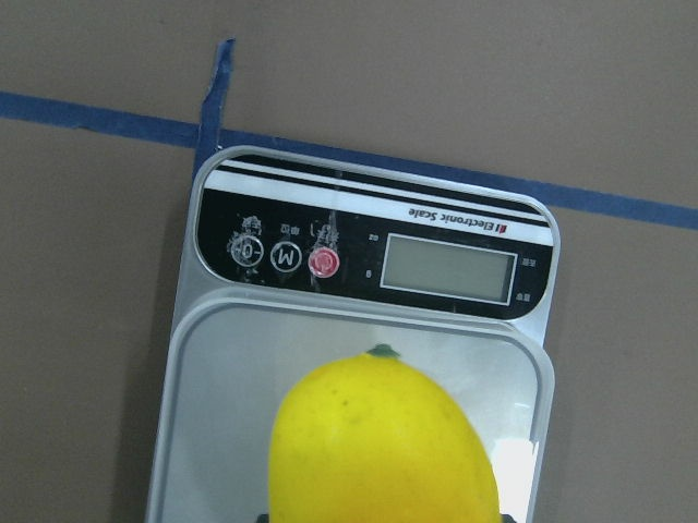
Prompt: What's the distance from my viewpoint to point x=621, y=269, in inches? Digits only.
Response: 9.2

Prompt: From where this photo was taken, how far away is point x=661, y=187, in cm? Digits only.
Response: 23.3

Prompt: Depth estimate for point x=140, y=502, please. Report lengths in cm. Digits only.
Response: 21.4

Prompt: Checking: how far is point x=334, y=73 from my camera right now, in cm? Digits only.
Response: 20.9

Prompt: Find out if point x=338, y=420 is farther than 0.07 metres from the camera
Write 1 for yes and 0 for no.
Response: 1

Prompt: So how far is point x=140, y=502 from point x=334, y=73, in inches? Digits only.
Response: 7.8

